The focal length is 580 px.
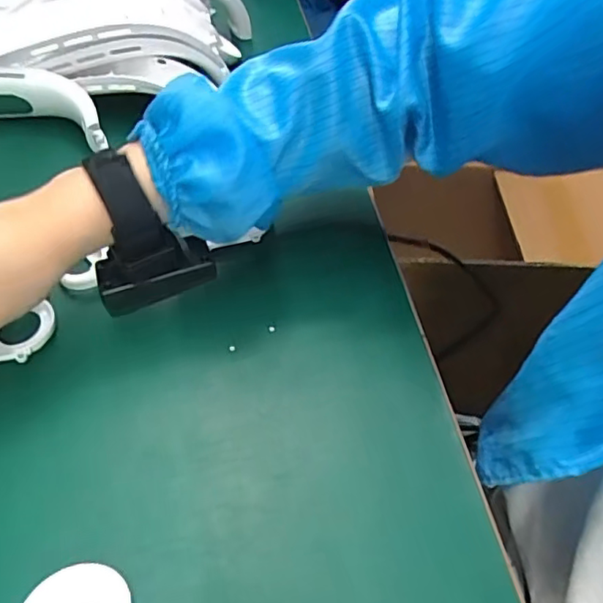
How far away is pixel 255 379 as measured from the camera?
373mm

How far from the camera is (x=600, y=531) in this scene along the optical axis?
291mm

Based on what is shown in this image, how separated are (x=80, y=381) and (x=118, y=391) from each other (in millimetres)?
26

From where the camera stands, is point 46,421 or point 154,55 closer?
point 46,421

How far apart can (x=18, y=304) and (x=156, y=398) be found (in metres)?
0.103

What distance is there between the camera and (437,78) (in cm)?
32.3

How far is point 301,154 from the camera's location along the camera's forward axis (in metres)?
0.323

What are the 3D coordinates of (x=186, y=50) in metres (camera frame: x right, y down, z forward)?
(-0.099, -0.215, 0.485)

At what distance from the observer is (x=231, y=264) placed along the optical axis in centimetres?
39.9

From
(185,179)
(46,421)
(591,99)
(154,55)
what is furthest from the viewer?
(154,55)

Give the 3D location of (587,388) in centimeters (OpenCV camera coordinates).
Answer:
(12.8, 3.8, 27.0)

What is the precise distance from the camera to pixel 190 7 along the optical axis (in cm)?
52.5

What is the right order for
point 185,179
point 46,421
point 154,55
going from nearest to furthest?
point 185,179 → point 46,421 → point 154,55

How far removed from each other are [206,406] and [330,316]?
0.102 meters

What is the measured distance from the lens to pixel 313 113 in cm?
31.4

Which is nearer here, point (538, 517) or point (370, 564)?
point (370, 564)

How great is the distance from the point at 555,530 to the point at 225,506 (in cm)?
18.6

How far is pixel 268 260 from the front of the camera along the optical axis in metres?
0.406

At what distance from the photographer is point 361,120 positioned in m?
0.329

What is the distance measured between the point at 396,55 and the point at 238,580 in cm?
29.0

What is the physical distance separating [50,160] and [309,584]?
38.8 cm

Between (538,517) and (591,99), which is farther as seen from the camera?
(538,517)

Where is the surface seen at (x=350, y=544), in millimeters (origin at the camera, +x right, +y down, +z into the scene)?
(26, 130, 326)
